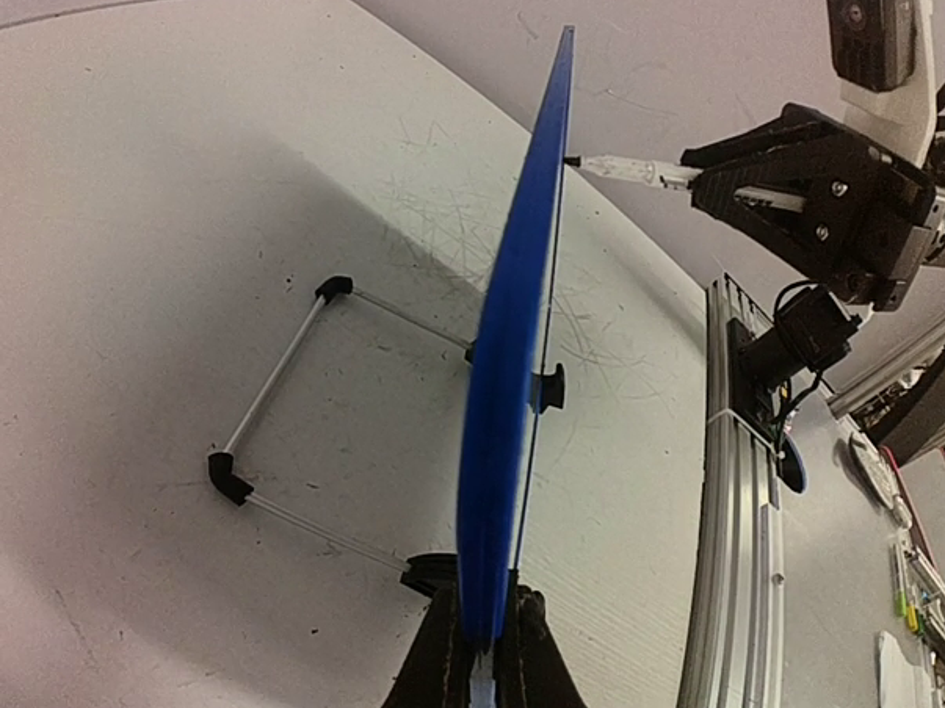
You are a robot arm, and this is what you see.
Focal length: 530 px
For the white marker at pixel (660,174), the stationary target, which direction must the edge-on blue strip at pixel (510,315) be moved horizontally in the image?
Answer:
Right
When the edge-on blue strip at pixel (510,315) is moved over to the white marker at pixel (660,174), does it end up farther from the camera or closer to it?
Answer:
Farther
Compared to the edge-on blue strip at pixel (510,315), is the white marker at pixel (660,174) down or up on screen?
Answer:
Up
